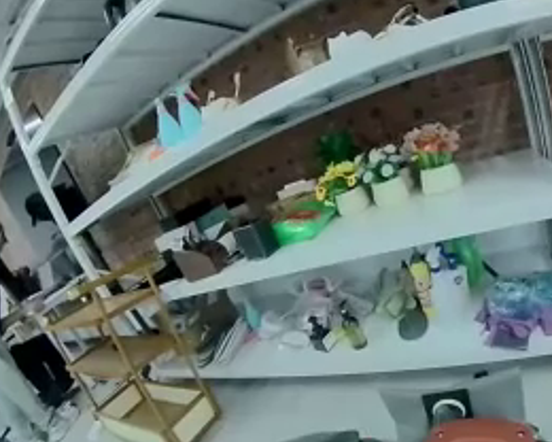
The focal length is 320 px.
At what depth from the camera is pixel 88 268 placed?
1.565 metres

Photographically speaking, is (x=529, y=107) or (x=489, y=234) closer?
(x=529, y=107)

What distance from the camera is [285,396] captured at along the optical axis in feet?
4.182

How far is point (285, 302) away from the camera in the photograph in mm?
1663

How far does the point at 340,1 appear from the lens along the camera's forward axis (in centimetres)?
121.3

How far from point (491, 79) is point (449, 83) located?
6.63 inches

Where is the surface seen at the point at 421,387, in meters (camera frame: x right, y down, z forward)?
(0.505, 0.595, 0.963)

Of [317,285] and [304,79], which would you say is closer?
[304,79]

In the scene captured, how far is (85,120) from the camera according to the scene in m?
1.481

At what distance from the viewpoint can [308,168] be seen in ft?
5.086

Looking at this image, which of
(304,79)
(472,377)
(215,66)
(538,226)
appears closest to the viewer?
(304,79)

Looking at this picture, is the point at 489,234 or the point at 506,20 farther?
the point at 489,234

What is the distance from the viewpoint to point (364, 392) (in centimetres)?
108.1

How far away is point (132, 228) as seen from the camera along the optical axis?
2335mm

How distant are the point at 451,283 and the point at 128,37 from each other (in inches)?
50.41

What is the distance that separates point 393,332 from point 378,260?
49.8cm

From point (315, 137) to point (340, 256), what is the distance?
2.529 ft

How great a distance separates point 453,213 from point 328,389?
0.894 meters

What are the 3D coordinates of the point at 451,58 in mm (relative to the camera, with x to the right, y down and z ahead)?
(597, -621, 1025)

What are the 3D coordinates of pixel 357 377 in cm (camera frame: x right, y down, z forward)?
(31.5, 63.4, 117.4)

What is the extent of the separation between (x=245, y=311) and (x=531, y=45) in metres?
1.658

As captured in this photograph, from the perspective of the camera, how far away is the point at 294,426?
1091 mm

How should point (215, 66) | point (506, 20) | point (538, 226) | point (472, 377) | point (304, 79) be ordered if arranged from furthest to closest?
point (215, 66) > point (538, 226) > point (472, 377) > point (304, 79) > point (506, 20)
